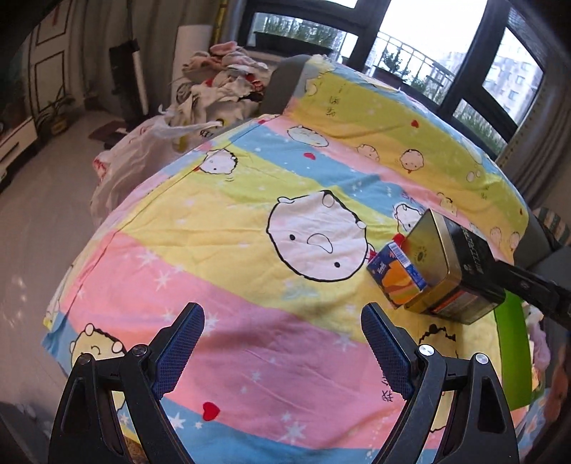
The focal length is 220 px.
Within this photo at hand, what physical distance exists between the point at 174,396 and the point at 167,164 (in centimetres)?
47.8

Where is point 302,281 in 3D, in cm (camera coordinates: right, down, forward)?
(2.0, 4.0, 23.2)

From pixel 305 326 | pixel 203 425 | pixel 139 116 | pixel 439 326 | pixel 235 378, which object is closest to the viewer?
pixel 203 425

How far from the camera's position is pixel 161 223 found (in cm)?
22.0

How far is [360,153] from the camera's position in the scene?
49.3 centimetres

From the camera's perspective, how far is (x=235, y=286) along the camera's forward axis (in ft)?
0.673

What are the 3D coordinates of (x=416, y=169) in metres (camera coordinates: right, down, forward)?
(0.365, -0.206, 0.502)

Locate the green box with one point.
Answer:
(510, 350)

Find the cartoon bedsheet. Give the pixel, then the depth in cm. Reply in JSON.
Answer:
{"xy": [221, 257], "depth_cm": 21.9}

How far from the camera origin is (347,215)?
1.050 feet

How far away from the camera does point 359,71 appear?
0.820 metres

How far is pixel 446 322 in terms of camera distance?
24.0 centimetres

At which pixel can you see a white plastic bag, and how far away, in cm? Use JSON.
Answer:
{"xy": [143, 143], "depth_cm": 35.3}

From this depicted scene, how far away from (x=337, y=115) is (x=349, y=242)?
1.282 feet

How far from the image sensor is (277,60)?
2.619ft

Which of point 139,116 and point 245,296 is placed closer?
point 245,296

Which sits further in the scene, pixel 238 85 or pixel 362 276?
pixel 238 85

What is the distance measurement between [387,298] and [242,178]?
0.253 m

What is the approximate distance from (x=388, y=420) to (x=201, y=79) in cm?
76.7

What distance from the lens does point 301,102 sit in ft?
1.588
